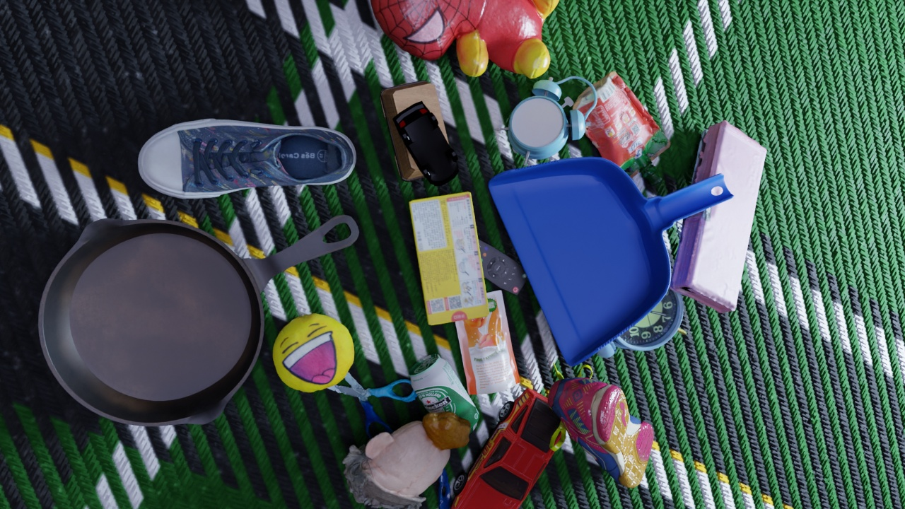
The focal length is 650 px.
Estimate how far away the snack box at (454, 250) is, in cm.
77.9
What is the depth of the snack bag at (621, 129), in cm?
82.1
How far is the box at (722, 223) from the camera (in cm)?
82.5
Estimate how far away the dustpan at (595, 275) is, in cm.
77.4
